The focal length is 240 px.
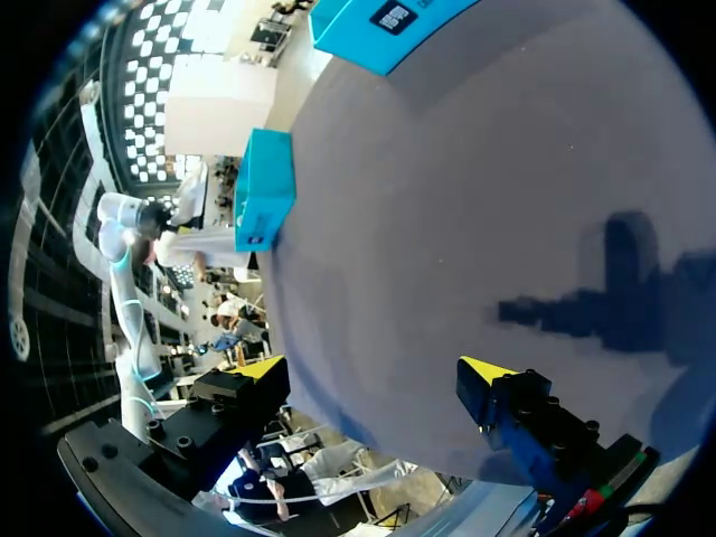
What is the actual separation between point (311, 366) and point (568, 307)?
0.609m

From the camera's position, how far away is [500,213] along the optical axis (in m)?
0.202

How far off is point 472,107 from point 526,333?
0.825 ft

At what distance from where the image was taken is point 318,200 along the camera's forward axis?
0.500m

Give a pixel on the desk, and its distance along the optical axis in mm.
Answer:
(470, 201), 227 mm

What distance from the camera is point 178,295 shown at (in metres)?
5.840

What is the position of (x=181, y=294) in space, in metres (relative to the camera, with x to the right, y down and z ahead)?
(-6.402, 0.662, 5.904)

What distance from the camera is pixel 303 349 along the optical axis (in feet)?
2.074

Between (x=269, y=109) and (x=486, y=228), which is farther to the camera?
(x=269, y=109)

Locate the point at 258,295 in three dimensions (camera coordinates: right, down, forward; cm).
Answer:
(-223.1, 40.7, 418.2)

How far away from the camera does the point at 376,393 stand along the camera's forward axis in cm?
37.7

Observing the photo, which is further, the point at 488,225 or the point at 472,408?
the point at 488,225

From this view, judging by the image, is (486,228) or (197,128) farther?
(197,128)

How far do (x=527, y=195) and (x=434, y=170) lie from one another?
0.393 ft

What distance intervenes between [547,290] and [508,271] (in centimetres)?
4.5

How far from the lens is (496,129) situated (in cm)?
18.8

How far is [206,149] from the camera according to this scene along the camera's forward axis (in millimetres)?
4308

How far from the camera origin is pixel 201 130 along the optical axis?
12.367 feet
